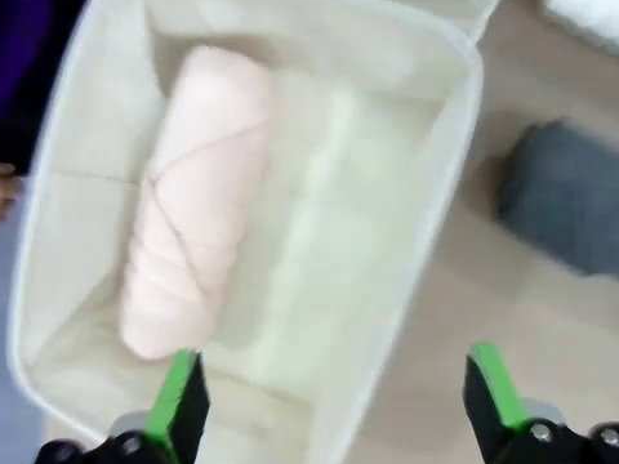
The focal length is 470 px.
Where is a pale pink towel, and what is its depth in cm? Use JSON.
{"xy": [199, 186], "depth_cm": 30.0}
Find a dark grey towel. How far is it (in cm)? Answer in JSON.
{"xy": [606, 214], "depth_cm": 26.4}
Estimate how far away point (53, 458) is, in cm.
8.1
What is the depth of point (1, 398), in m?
1.319
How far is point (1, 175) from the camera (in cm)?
45.0
